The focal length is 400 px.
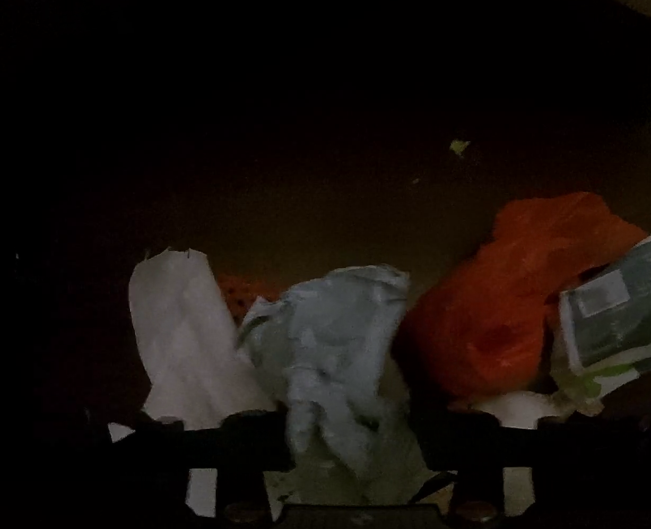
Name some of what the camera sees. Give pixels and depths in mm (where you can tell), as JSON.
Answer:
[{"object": "crumpled grey paper", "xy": [333, 339]}, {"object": "dark tabletop", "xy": [312, 201], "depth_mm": 207}]

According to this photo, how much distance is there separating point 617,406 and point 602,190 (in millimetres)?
147

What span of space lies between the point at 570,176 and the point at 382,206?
0.133 meters

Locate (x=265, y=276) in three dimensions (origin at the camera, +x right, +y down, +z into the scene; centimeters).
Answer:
(-3.0, 0.6, 19.5)

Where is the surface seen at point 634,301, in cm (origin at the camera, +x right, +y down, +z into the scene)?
(16.0, 1.6, 15.7)

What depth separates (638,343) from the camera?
0.497ft

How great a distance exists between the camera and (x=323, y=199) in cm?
20.7

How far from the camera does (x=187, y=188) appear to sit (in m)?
0.210

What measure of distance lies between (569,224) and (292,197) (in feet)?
0.470

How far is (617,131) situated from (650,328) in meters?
0.175

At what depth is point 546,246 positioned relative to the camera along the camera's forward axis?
0.525ft

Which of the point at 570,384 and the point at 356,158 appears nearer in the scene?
the point at 570,384

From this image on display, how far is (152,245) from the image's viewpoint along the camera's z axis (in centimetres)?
20.2

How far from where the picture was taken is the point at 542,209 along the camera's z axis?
0.167 metres

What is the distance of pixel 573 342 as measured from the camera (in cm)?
16.1

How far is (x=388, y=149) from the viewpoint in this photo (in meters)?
0.217
